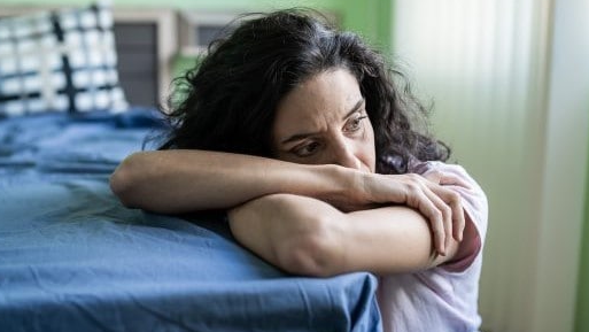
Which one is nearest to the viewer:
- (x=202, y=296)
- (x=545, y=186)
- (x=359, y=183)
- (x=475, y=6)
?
(x=202, y=296)

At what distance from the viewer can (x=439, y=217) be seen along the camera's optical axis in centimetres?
75

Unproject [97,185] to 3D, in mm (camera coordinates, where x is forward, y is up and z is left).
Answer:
(1226, -38, 383)

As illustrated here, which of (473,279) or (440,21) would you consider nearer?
(473,279)

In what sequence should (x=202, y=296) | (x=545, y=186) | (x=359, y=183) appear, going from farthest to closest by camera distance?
(x=545, y=186)
(x=359, y=183)
(x=202, y=296)

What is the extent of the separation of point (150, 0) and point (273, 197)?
2.39 m

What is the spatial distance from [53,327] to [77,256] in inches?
5.5

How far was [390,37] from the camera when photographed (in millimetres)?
2874

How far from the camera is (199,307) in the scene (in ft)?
2.03

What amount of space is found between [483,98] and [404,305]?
1.42 m

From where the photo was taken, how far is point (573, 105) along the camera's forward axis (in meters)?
1.64

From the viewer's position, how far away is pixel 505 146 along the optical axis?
194cm

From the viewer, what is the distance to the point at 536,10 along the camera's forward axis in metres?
1.74

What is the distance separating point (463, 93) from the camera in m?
2.20

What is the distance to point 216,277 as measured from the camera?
67cm

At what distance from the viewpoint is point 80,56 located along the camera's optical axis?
8.19ft

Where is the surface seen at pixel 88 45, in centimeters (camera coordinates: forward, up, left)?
(251, 48, 82)

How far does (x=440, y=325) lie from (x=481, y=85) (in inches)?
55.7

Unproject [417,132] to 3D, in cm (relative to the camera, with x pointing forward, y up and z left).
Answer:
(111, 6, -21)

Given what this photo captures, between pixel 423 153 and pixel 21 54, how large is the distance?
1.88m

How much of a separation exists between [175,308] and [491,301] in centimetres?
166

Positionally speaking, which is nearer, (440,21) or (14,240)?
(14,240)

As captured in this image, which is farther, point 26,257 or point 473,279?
point 473,279
